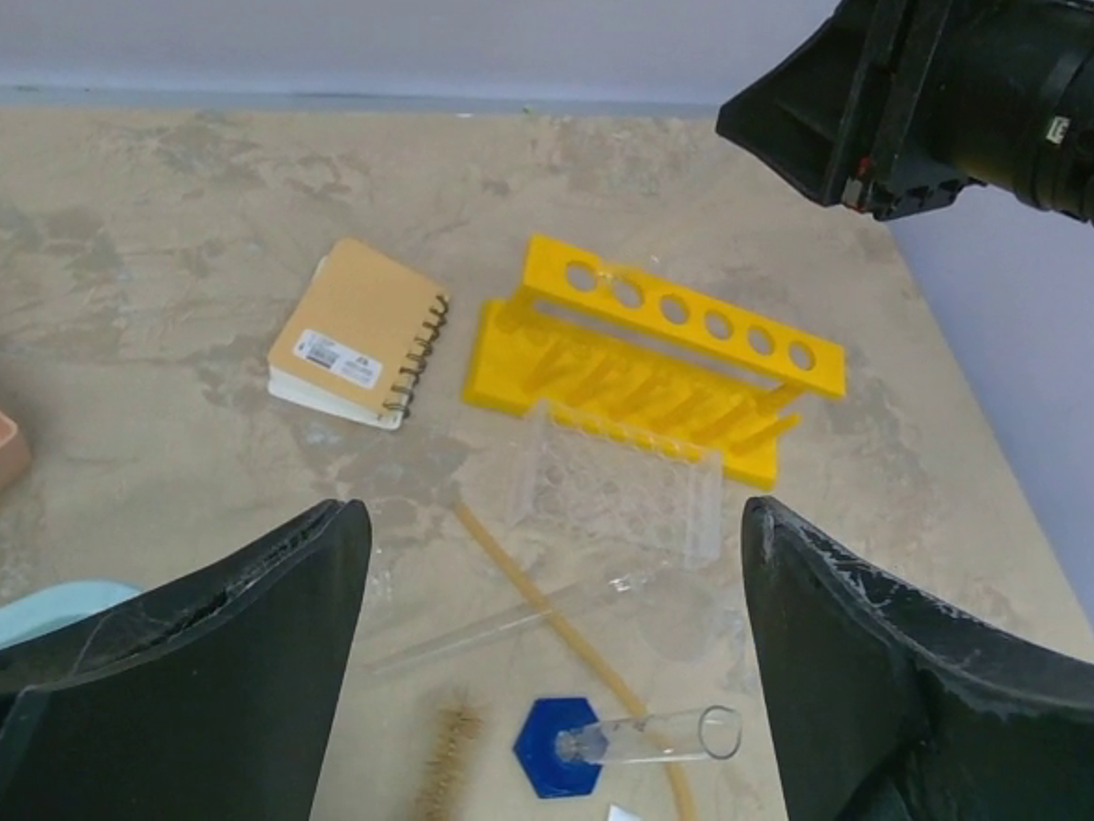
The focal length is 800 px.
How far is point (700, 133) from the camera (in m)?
0.727
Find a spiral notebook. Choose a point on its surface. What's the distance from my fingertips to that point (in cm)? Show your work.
Where the fingertips would meet: at (552, 517), depth ~ 14.8 cm
Spiral notebook: at (348, 354), depth ~ 48.1 cm
Ahead = object depth - fingertip depth = 48.1 - 14.8 = 33.3 cm
Right of the fingertips ~ -14.0 cm
Down from the fingertips ~ -4.1 cm
Straight-line distance = sqrt(ahead**2 + right**2 + down**2) = sqrt(33.3**2 + (-14.0)**2 + (-4.1)**2) = 36.4 cm
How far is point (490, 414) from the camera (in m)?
0.520
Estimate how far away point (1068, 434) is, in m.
0.685
